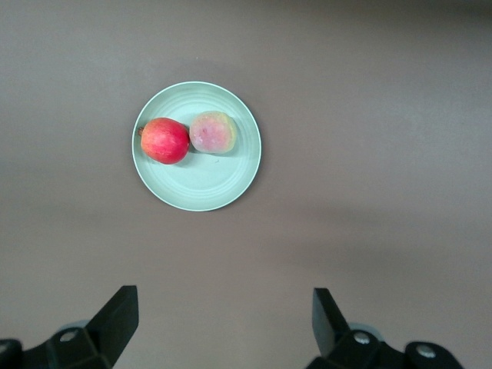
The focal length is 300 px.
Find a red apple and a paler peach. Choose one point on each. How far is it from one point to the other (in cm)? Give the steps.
Red apple: pixel (164, 140), depth ≈ 47.7 cm
Paler peach: pixel (213, 133), depth ≈ 47.8 cm
Gap in the image plane ≈ 7.9 cm
Depth gap = 47.8 − 47.7 = 0.1 cm
Distance = √(gap in the image plane² + depth gap²) = √(7.9² + 0.1²) = 7.9 cm
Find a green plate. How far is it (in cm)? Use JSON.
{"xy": [200, 184], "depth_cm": 55.2}
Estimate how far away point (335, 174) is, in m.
0.555
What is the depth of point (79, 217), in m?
0.570
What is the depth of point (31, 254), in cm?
58.3
